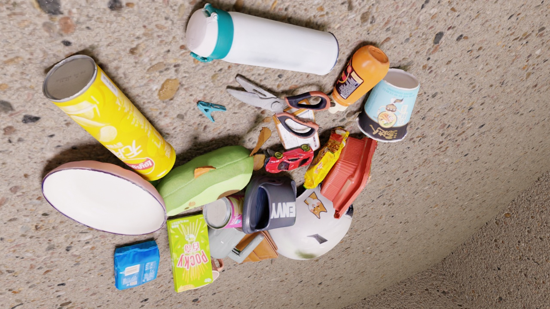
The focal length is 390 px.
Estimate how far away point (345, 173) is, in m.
0.871
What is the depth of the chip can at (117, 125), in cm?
54.4
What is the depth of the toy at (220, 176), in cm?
71.6
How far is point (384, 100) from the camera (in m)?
0.743
